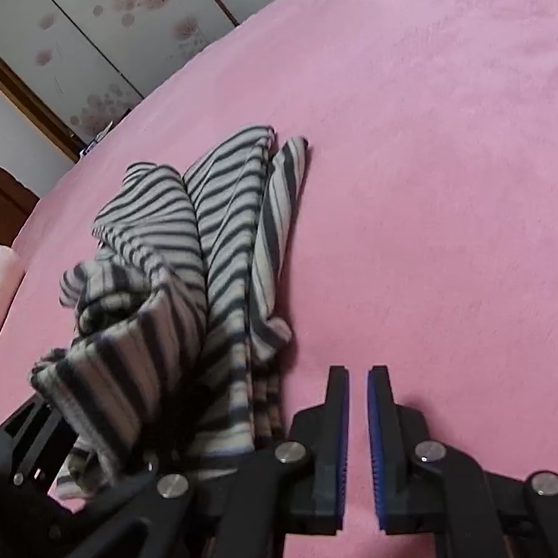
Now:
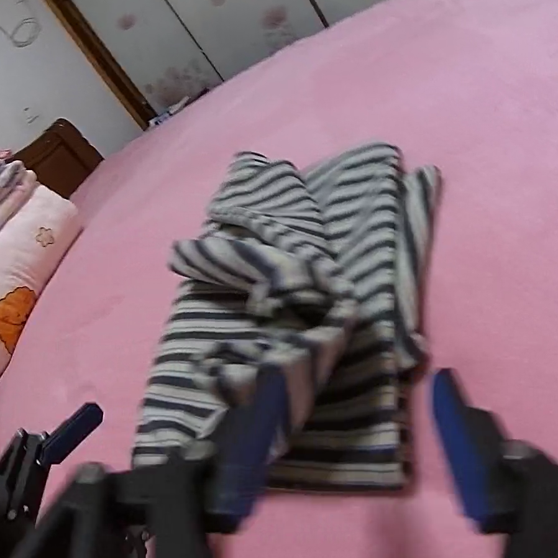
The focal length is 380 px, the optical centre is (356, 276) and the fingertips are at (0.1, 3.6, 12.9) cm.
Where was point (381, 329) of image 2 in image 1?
[233, 320]
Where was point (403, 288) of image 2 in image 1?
[257, 271]
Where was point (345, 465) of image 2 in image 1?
[201, 473]
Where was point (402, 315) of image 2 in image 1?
[257, 301]
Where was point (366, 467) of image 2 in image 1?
[221, 473]
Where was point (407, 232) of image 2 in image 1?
[267, 211]
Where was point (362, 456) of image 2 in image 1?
[220, 462]
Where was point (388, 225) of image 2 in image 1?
[248, 208]
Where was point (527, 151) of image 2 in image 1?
[401, 100]
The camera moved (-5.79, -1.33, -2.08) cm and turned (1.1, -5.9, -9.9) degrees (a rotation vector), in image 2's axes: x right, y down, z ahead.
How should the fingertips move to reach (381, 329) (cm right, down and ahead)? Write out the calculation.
Same point in image 1: (233, 320)
Lens distortion: small
Corrected for the turn = (233, 320) rotated by (-1.1, 5.9, 9.9) degrees = (268, 308)
Shift in x = 268 − 381 = -113 px
Pixels from centre = 268 − 356 = -88 px
Depth = (focal length × move right − pixels from centre × move ahead) ÷ shift = (380 × (-5.79) − (-88) × (-2.08)) ÷ (-113) = (-2200.2 − 183.04) ÷ (-113) = -2383.24 ÷ (-113) = 21.1 cm
Right of the camera = (x − centre x) × depth ÷ focal length = (381 − 356) × 21.1 ÷ 380 = 1.4 cm
Down from the camera = (y − centre y) × depth ÷ focal length = (329 − 276) × 21.1 ÷ 380 = 2.9 cm
From the fingertips = (right, down, depth) − fingertips = (1.4, 2.9, 21.1) − (0.1, 3.6, 12.9) = (1.3, -0.7, 8.2) cm
Between the fingers? no
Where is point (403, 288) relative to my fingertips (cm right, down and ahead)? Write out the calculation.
Same point in image 1: (257, 271)
Lens distortion: small
Corrected for the turn = (257, 271) rotated by (-1.1, 5.9, 9.9) degrees = (299, 265)
Shift in x = 299 − 403 = -104 px
Pixels from centre = 299 − 356 = -57 px
Depth = (focal length × move right − pixels from centre × move ahead) ÷ shift = (380 × (-5.79) − (-57) × (-2.08)) ÷ (-104) = (-2200.2 − 118.56) ÷ (-104) = -2318.76 ÷ (-104) = 22.3 cm
Right of the camera = (x − centre x) × depth ÷ focal length = (403 − 356) × 22.3 ÷ 380 = 2.8 cm
Down from the camera = (y − centre y) × depth ÷ focal length = (288 − 276) × 22.3 ÷ 380 = 0.7 cm
From the fingertips = (right, down, depth) − fingertips = (2.8, 0.7, 22.3) − (0.1, 3.6, 12.9) = (2.7, -2.9, 9.4) cm
Between the fingers? no
